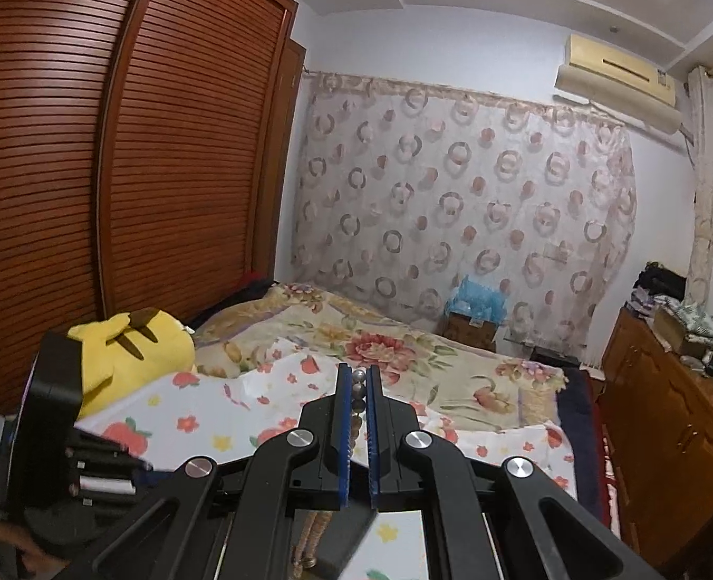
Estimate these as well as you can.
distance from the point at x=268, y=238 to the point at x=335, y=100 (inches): 43.8
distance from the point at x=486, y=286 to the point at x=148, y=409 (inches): 77.5
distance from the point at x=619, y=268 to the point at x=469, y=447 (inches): 66.6
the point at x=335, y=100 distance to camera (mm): 2025
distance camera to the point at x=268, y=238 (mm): 2247
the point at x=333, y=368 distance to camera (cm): 104.2
